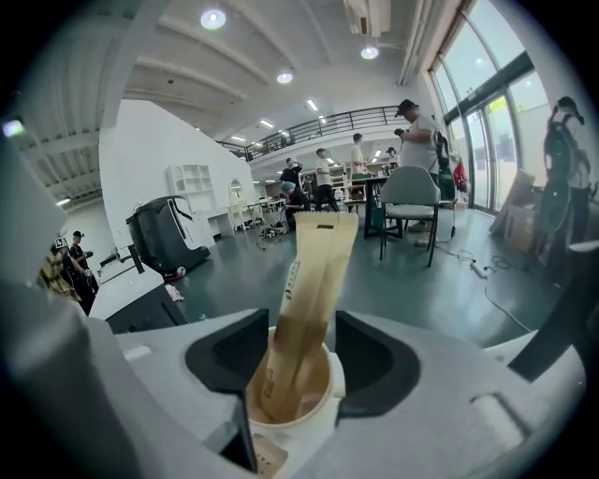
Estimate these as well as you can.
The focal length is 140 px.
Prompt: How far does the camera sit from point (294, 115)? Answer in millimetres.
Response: Roughly 5921 millimetres.

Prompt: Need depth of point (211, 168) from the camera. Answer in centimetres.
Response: The depth is 309.2 centimetres.

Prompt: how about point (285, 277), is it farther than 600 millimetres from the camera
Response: Yes

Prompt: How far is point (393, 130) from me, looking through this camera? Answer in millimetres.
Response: It's roughly 3655 millimetres from the lens.

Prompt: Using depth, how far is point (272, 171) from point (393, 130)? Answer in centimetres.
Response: Just about 562.6 centimetres.

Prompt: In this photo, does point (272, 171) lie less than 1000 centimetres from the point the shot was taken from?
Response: Yes

